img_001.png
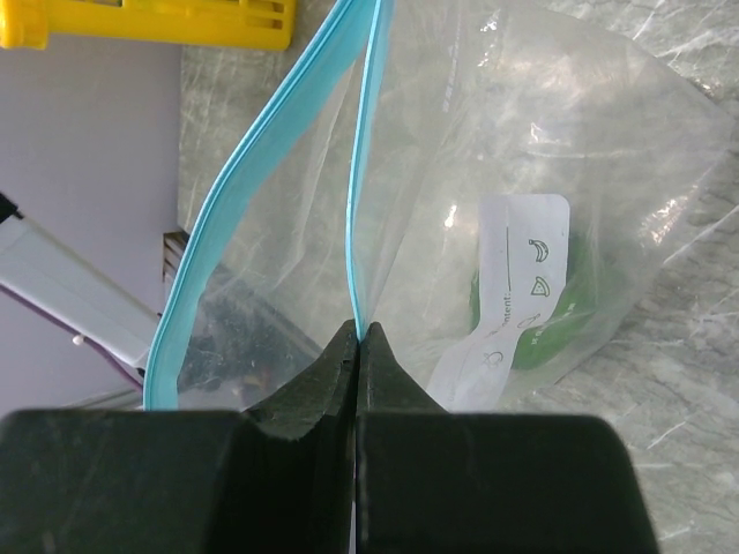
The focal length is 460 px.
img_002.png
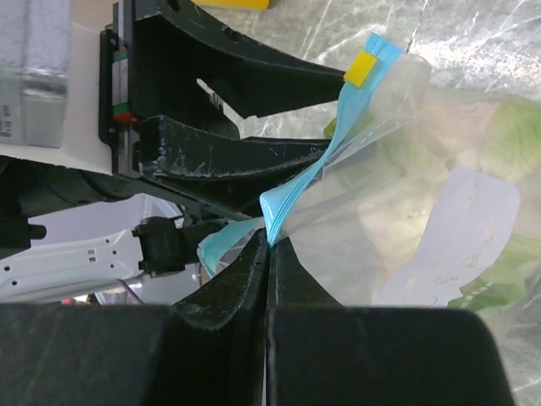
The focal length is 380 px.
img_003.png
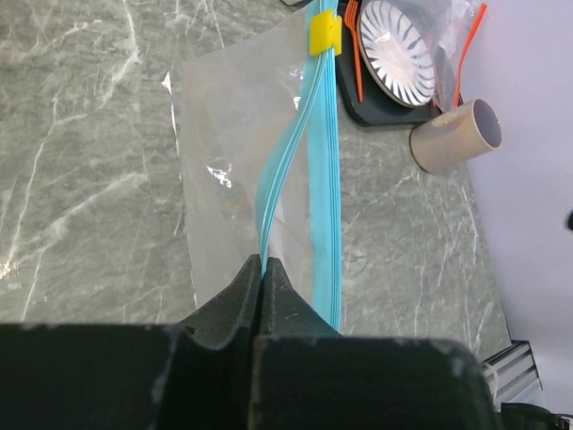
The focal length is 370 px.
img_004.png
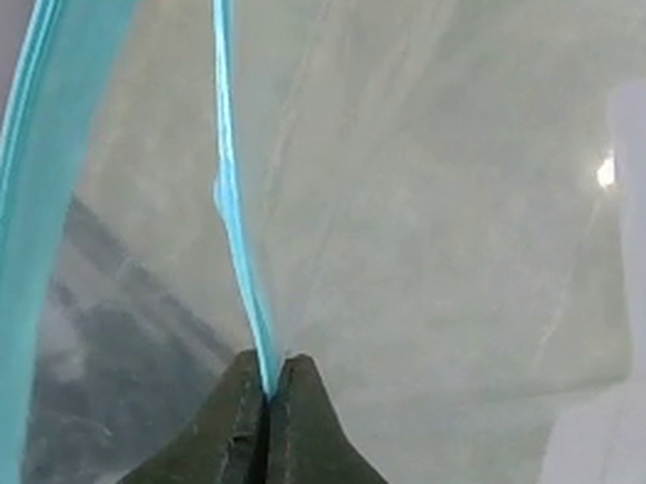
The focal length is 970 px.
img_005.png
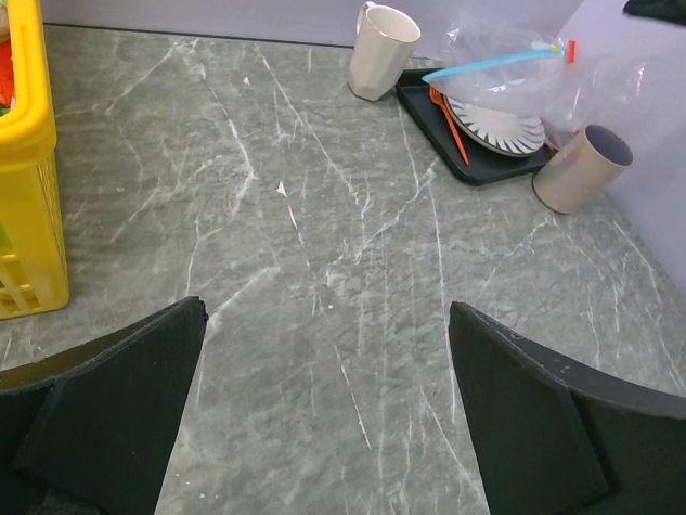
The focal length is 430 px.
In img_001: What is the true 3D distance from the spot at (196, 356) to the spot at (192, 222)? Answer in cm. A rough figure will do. 27
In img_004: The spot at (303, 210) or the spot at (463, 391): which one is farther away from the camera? spot at (303, 210)
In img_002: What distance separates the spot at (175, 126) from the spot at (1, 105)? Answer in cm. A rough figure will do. 5
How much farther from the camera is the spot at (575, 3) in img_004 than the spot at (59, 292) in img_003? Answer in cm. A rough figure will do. 7
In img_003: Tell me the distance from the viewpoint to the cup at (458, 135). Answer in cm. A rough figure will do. 57
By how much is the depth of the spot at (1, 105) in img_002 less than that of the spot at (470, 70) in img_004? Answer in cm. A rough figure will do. 30
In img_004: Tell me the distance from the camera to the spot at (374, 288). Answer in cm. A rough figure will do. 47
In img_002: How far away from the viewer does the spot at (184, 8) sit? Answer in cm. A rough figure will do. 16
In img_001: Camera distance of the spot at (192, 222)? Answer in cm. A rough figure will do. 70
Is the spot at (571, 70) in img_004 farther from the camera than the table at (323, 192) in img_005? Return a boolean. False
